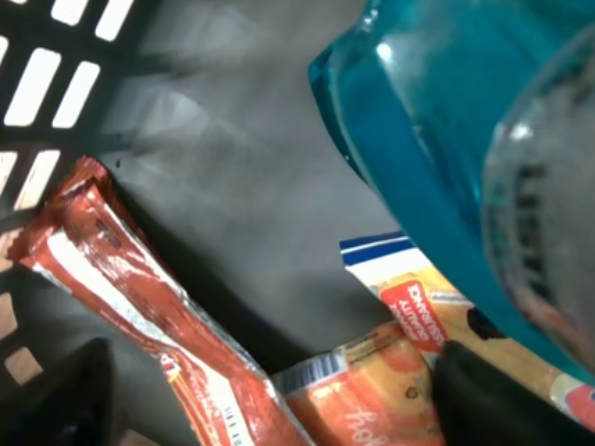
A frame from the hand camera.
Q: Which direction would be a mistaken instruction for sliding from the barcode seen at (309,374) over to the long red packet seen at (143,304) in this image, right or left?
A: right
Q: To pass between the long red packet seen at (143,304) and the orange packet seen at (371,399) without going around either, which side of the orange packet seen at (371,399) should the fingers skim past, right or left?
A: left
